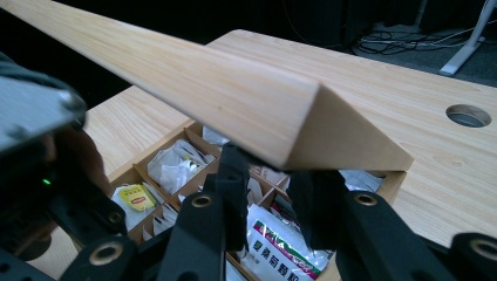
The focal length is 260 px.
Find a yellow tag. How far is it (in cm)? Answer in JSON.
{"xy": [135, 196], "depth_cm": 25.4}
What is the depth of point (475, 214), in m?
0.25
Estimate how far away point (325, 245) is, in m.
0.08
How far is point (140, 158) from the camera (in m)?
0.28
